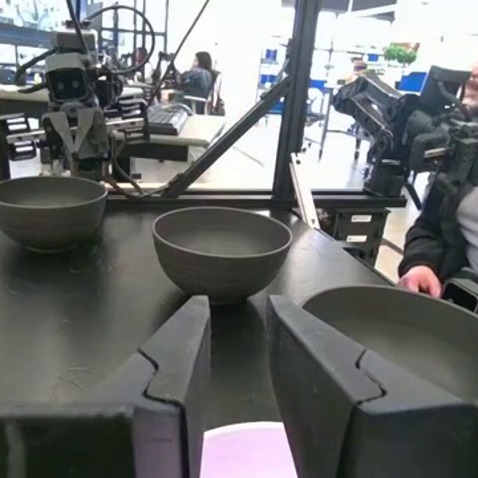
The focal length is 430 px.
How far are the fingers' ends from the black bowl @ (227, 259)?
About 27.9 cm from the black bowl @ (227, 259).

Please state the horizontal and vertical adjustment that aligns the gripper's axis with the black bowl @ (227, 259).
Move the gripper 1.4 cm to the right and 9.1 cm down.

